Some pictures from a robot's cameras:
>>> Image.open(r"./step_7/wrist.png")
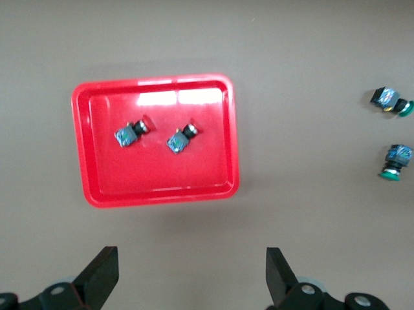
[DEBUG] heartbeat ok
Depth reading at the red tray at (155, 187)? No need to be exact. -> 56 cm.
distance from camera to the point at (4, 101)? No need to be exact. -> 53 cm.
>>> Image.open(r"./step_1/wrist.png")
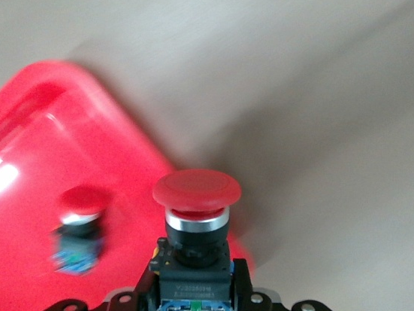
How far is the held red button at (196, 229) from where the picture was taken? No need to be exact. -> 13 cm.
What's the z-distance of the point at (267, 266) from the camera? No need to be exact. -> 30 cm.
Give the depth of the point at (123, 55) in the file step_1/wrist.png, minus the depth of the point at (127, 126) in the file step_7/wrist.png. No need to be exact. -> -28 cm.
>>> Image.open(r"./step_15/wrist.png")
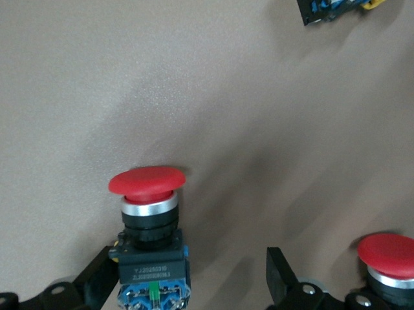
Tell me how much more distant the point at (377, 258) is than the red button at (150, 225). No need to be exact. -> 3 cm.
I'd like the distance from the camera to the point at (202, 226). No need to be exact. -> 15 cm.
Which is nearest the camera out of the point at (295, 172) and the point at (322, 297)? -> The point at (322, 297).
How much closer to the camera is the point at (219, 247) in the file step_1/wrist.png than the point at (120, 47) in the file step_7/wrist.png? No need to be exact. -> 39 cm.
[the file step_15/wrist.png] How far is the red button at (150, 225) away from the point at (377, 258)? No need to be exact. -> 14 cm.
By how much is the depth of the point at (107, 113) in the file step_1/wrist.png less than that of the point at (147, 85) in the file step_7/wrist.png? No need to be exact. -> 28 cm.
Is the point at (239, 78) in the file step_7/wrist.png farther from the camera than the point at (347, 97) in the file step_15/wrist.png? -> Yes.
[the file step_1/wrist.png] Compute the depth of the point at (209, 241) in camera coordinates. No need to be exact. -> 13 cm.
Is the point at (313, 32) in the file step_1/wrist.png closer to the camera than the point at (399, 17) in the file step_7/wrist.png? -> Yes.
